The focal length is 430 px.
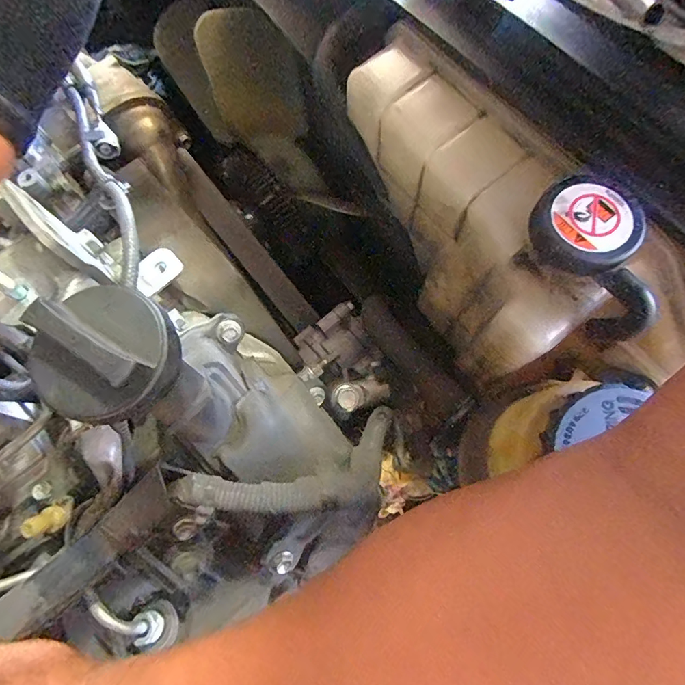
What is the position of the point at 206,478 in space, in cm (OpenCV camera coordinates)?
(-7.2, 7.2, 22.7)

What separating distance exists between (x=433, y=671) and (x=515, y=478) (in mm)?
71

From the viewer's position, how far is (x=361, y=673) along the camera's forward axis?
147 millimetres

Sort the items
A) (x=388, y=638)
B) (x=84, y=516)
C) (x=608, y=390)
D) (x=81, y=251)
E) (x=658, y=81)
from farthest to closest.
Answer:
(x=658, y=81) > (x=84, y=516) > (x=81, y=251) > (x=608, y=390) > (x=388, y=638)

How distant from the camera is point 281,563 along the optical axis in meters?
0.259

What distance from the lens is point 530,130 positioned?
255 millimetres

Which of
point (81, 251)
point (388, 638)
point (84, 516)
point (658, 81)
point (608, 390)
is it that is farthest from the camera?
point (658, 81)

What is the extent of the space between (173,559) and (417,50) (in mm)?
343

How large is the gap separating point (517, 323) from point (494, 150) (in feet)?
0.333

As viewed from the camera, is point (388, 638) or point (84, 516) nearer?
point (388, 638)

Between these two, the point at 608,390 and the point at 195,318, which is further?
the point at 195,318

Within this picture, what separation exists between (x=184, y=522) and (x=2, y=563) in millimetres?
161

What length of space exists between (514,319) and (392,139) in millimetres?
134

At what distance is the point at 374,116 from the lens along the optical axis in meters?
0.268

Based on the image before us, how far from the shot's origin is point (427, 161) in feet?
0.834

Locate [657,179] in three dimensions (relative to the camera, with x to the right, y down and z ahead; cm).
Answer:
(19.1, -9.9, 26.0)

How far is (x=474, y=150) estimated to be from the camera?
248mm

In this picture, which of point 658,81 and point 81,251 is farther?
point 658,81

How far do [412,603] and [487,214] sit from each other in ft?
0.635

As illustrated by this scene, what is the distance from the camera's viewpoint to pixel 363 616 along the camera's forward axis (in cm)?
16.0

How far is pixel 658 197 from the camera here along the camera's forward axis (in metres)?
0.257

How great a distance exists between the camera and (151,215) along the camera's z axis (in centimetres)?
31.8

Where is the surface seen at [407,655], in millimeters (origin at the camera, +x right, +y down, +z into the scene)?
(22, 104, 143)
